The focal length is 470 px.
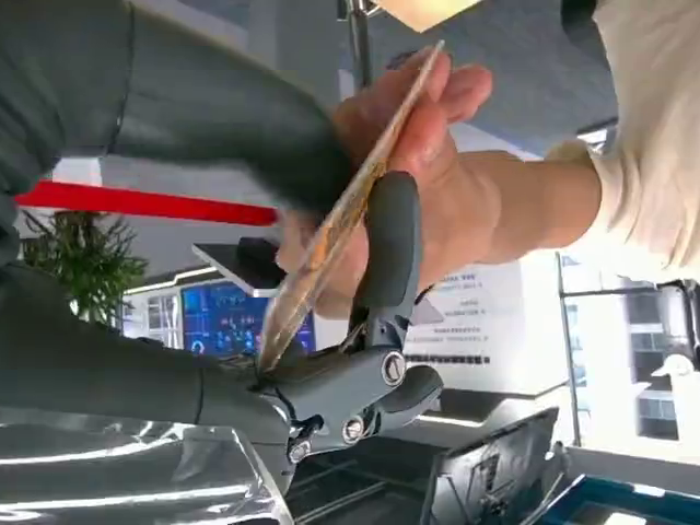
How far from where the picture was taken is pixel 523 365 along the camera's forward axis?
14.969 ft

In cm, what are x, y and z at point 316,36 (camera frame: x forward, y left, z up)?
(124.9, 8.9, 59.7)

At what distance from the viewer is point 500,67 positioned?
228.5 centimetres

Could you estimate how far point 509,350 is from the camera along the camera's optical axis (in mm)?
4659

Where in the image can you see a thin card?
(337, 230)

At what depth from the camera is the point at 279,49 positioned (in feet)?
3.806

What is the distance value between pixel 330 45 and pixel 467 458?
2139 millimetres

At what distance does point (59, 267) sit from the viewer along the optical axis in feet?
8.122

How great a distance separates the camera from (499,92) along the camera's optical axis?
8.304 ft

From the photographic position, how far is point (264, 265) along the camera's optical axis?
1.067m

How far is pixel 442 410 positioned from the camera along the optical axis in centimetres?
498.0

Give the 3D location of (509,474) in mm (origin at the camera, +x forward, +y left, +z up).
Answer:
(2778, -935, -1248)
